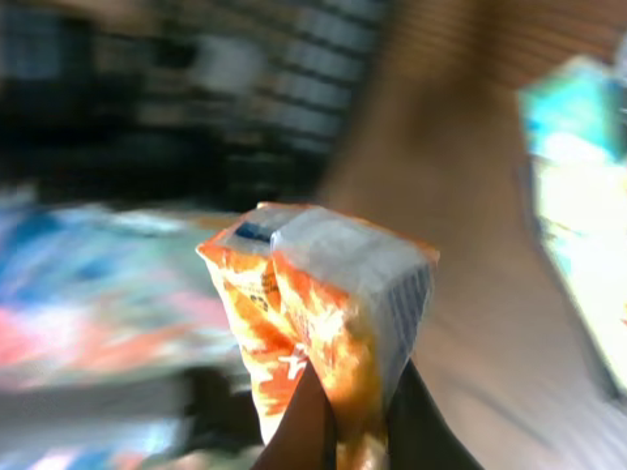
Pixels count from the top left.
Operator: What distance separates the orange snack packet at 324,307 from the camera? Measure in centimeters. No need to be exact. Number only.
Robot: 8
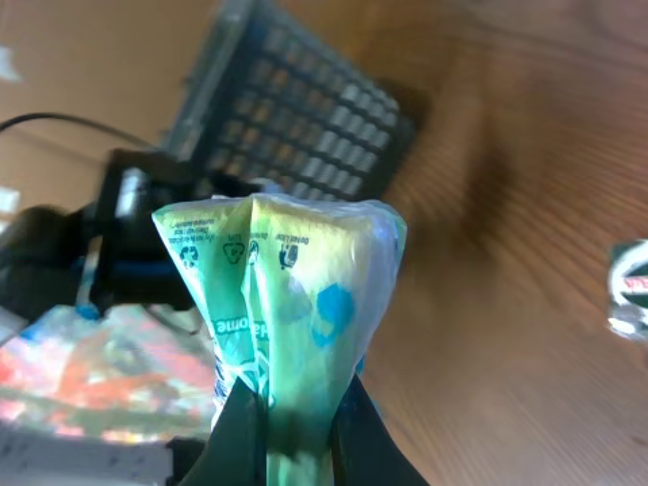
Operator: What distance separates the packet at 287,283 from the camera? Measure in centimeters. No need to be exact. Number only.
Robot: 8
